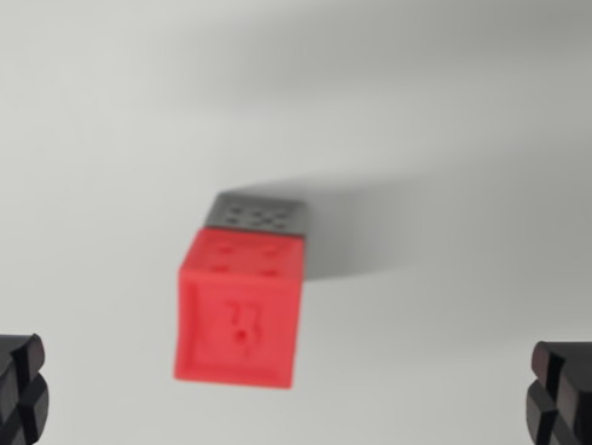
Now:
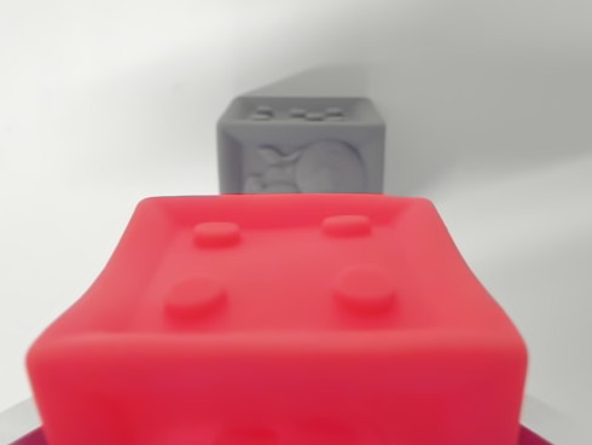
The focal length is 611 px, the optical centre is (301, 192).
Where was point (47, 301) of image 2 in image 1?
[75, 315]
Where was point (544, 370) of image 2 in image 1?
[414, 393]
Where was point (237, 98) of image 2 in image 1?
[220, 194]
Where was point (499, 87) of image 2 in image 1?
[392, 204]
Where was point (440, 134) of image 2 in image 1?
[352, 229]
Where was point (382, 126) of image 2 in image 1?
[304, 234]
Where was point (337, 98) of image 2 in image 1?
[286, 200]
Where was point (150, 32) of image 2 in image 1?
[166, 147]
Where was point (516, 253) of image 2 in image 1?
[399, 312]
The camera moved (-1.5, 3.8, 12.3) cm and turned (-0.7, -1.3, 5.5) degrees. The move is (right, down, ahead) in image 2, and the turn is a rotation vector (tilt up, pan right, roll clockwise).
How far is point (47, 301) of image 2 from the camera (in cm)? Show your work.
Match in image 1: (75, 315)
Lens distortion: small
Without the rotation = (75, 315) rotated by (0.7, 1.3, -5.5) degrees = (103, 327)
Disparity in x = 103 − 47 = 56 px
Pixels from centre = 103 − 301 = -198 px
Depth = (focal length × move right − pixels from centre × move ahead) / disparity = (611 × (-1.5) − (-198) × 12.3) / 56 = (-916.5 − (-2435.4)) / 56 = 1518.9 / 56 = 27.1 cm
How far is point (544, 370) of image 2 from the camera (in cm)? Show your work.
Match in image 1: (414, 393)
Lens distortion: small
Without the rotation = (414, 393) rotated by (0.7, 1.3, -5.5) degrees = (446, 373)
Disparity in x = 446 − 544 = -98 px
Pixels from centre = 446 − 301 = 145 px
Depth = (focal length × move right − pixels from centre × move ahead) / disparity = (611 × (-1.5) − 145 × 12.3) / (-98) = (-916.5 − 1783.5) / (-98) = -2700 / (-98) = 27.6 cm
